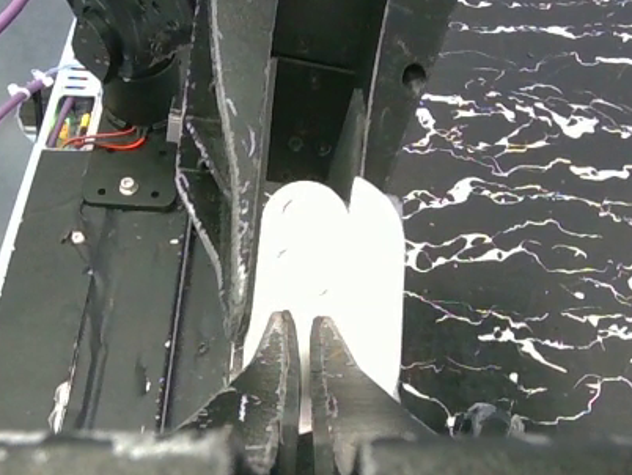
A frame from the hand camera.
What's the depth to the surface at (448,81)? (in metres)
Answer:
Roughly 0.571 m.
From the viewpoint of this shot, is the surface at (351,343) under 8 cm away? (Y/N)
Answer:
N.
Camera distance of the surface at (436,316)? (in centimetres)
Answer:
Roughly 44.6 cm.
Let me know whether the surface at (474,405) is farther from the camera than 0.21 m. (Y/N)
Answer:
Y.
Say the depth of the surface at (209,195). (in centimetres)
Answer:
Roughly 21.1 cm.
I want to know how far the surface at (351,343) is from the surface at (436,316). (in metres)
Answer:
Roughly 0.340 m.
